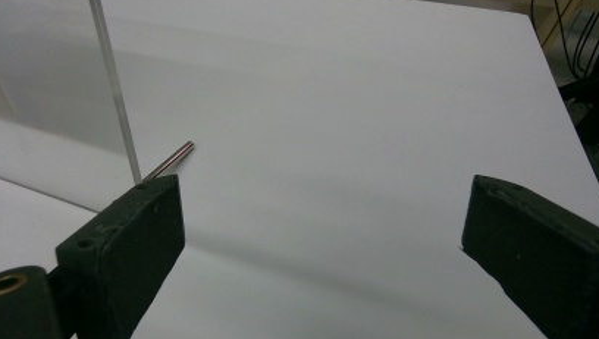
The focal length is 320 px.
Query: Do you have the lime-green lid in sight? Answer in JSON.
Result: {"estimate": false}
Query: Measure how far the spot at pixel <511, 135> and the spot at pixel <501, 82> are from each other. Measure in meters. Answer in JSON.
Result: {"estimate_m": 0.076}
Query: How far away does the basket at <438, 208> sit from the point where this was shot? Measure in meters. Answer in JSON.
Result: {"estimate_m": null}
